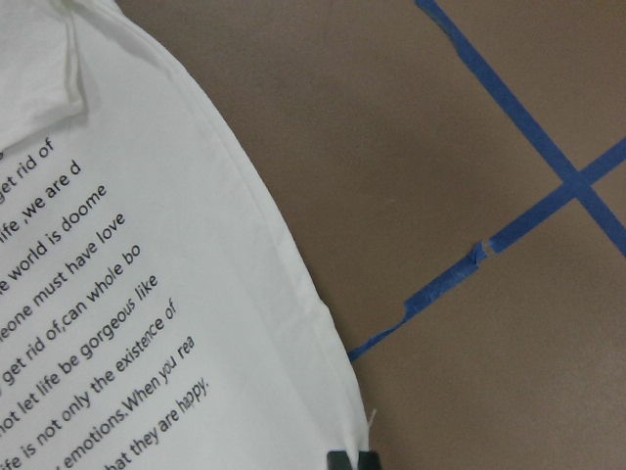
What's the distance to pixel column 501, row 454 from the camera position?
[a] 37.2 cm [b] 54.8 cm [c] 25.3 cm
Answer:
c
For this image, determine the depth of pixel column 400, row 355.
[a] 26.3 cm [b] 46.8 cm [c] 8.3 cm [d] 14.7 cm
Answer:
a
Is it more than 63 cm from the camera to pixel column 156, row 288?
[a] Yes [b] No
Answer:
b
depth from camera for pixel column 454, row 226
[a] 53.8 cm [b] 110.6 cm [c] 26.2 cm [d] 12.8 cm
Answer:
c
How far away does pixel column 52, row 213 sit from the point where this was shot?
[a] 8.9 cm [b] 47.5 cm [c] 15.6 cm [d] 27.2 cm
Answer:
d
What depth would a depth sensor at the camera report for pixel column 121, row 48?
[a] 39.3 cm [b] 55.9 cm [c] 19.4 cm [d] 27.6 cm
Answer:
d
